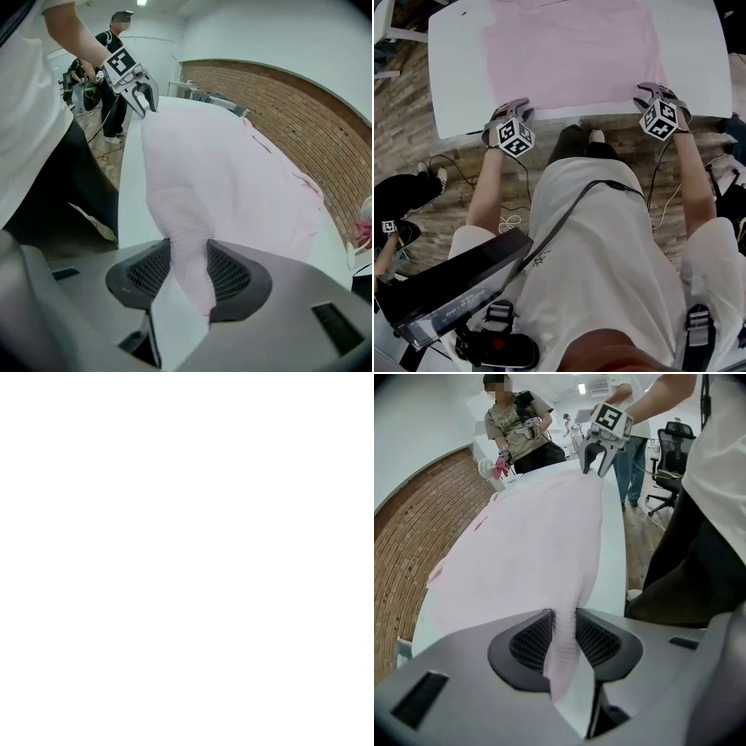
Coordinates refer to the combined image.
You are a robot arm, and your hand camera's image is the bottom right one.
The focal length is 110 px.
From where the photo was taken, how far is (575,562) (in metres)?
0.13

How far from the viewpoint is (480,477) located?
1134 millimetres

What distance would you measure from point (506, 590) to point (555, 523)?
0.12 m

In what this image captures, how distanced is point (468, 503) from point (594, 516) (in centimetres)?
166.9

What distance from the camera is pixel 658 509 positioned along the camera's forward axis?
36.88 inches

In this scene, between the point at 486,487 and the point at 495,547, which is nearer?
the point at 495,547

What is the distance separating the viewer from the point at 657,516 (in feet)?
3.28

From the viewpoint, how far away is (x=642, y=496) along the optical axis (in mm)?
1211

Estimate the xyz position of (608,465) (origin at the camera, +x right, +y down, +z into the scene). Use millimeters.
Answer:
(127, -249, 219)

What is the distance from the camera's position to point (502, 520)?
251 millimetres

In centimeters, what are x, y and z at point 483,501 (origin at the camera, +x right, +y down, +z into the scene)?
(-110.4, -83.5, 128.6)

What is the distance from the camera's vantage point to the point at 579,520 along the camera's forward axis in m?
0.16

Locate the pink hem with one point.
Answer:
(562, 644)

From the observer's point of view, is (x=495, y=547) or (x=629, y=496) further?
(x=629, y=496)

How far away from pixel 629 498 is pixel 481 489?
2065mm

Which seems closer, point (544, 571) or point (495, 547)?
point (544, 571)

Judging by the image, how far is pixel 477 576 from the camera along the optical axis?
16.5 cm

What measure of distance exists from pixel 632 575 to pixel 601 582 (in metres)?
0.90
